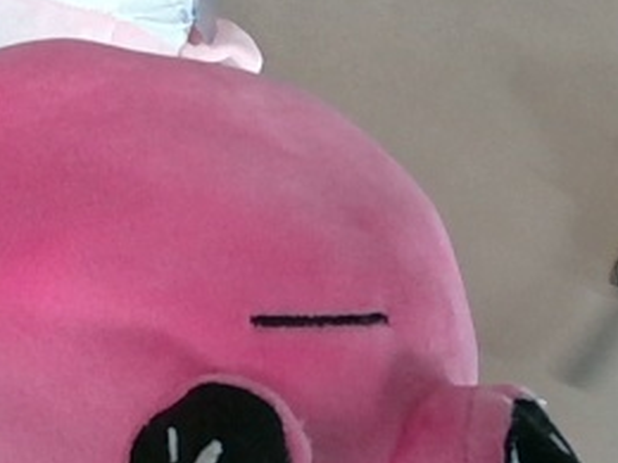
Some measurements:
Comparing how far the spot at x=481, y=43 and the spot at x=236, y=155 are from the camera, the nearer is the spot at x=236, y=155.
Of the two, the spot at x=519, y=224 and the spot at x=24, y=447, the one nearest the camera is the spot at x=24, y=447.
From where the picture was taken, the spot at x=298, y=148 is about 20 cm away.
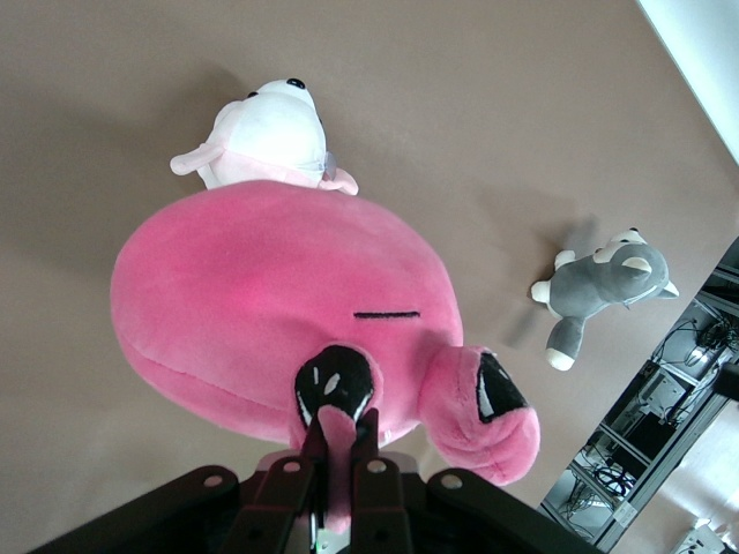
Comparing how far the spot at x=20, y=276 and the spot at x=671, y=187 are from the camera, the nearer is the spot at x=20, y=276.
Of the two, the spot at x=492, y=368 and the spot at x=20, y=140, the one nearest the camera is the spot at x=492, y=368.
From where the picture was taken, the spot at x=165, y=344 is about 18 cm away.
